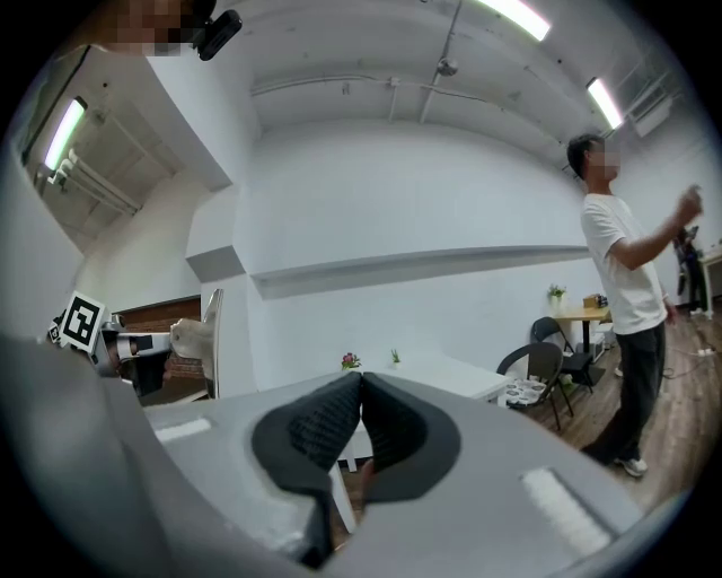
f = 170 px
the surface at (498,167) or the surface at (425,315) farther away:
the surface at (498,167)
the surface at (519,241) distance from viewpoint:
1161 mm
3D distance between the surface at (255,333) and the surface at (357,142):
1744 mm
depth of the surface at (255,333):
962 mm
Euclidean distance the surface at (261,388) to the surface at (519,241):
2274 mm
